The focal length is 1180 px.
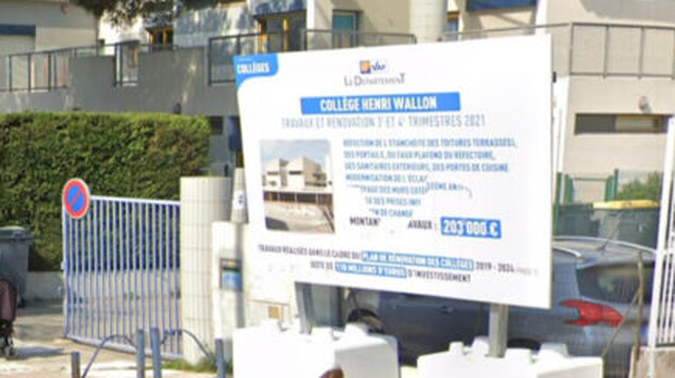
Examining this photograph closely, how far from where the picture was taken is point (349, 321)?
11.7 meters

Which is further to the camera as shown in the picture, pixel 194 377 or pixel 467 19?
pixel 467 19

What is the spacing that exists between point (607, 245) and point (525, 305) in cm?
174

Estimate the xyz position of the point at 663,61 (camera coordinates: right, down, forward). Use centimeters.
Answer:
(710, -279, 2628)

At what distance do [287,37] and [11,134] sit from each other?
9445mm

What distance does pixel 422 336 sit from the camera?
36.5 feet

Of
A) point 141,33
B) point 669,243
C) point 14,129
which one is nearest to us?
point 669,243

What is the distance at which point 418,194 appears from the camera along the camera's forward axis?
31.7 feet

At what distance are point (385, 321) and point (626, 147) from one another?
16356mm

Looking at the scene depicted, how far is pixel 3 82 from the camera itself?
31.7m

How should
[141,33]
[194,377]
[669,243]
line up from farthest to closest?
[141,33], [194,377], [669,243]

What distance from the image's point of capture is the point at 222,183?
12.6 m

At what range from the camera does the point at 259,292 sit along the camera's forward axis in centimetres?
1187

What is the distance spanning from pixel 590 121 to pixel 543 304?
58.3 ft

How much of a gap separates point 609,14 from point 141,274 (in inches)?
707

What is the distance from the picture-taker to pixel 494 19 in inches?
1139

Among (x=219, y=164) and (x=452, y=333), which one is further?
(x=219, y=164)

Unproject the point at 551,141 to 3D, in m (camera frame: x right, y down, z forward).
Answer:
(1.56, -0.34, 8.70)

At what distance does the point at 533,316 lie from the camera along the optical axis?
1020 cm

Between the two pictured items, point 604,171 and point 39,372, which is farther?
point 604,171

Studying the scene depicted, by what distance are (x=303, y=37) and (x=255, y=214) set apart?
15984 millimetres

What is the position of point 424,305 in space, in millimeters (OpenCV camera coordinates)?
(811, 1098, 11074)

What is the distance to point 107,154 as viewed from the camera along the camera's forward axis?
19.3 metres
